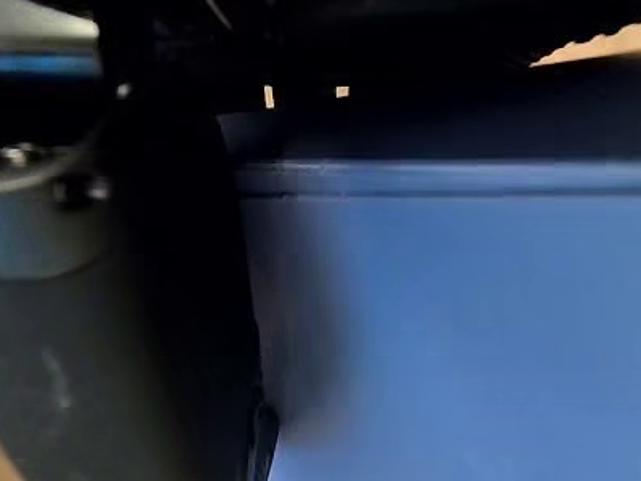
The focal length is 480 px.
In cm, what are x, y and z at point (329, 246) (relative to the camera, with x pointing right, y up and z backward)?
(0.1, -0.1, -7.0)

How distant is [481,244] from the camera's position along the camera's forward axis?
62 mm

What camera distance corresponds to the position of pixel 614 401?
0.212 ft

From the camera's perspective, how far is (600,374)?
0.210 ft

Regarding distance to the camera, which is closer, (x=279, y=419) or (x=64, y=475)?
(x=64, y=475)

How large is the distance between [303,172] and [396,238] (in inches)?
0.62

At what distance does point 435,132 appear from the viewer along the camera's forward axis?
69mm

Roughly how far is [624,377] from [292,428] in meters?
0.055

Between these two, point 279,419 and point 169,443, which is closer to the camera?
point 169,443

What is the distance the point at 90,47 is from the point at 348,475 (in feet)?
0.265

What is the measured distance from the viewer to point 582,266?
0.060m

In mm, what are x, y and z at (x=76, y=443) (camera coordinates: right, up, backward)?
(-31, -26, -65)

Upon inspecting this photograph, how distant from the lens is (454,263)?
6.4 centimetres

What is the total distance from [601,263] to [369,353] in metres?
0.036

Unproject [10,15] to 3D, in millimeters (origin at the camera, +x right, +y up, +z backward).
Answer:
(-34, 25, -56)

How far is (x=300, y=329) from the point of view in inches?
3.11

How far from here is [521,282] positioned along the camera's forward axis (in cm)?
6.3

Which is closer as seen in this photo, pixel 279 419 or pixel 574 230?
pixel 574 230

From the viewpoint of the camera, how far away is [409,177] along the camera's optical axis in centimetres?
6.2

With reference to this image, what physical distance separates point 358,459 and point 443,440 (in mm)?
17

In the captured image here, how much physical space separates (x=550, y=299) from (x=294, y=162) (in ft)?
0.130
